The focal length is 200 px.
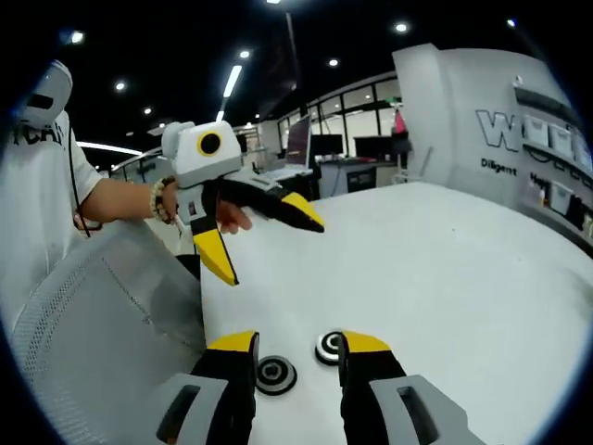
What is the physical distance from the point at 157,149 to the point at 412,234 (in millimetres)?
4995

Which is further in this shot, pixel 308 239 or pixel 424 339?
pixel 308 239

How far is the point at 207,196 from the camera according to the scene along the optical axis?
18.6cm

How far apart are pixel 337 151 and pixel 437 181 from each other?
1.45m

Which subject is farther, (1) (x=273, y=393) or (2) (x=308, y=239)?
(2) (x=308, y=239)

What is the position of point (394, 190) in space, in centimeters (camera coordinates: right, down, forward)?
(44.7, -21.4, 82.3)

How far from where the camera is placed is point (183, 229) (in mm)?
158

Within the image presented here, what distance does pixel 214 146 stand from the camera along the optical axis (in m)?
0.17

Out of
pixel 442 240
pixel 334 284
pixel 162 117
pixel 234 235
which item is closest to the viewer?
pixel 334 284

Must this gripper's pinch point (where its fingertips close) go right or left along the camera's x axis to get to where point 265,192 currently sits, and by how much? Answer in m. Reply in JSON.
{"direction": "left", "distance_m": 0.035}

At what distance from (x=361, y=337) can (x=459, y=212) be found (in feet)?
2.24

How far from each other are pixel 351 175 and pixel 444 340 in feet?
6.92

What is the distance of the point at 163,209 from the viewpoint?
0.735 feet

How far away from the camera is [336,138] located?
2524 millimetres

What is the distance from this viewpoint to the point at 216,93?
2681 millimetres

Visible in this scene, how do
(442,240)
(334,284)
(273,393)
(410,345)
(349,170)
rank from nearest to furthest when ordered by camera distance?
1. (273,393)
2. (410,345)
3. (334,284)
4. (442,240)
5. (349,170)

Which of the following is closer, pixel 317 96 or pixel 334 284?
pixel 334 284

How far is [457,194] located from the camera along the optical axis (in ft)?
2.37

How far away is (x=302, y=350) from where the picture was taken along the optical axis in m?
0.19

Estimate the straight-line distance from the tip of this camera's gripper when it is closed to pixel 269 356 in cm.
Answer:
9.0

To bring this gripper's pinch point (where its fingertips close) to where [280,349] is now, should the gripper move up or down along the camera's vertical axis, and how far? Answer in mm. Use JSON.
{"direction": "down", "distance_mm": 69}

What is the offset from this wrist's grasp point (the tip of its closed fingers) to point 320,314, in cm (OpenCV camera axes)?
(2.4, 4.2, 11.8)

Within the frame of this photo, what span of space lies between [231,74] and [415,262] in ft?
9.91

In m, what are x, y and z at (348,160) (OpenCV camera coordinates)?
(0.633, -0.953, 2.295)

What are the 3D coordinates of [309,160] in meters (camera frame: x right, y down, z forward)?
(0.045, -0.300, 0.740)

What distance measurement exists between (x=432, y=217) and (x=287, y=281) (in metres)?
0.48

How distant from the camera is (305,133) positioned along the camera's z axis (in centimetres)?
70.9
